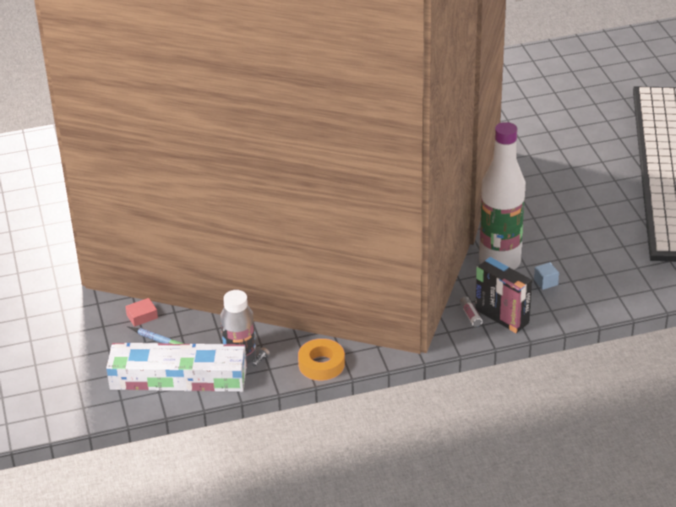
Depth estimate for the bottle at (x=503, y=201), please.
approximately 2.23 m
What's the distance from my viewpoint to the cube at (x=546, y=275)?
approximately 2.27 m
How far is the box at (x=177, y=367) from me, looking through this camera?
approximately 2.12 m
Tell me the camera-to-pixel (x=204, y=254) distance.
approximately 2.20 m
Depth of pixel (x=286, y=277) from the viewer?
approximately 2.18 m
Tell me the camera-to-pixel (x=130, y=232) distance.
approximately 2.21 m
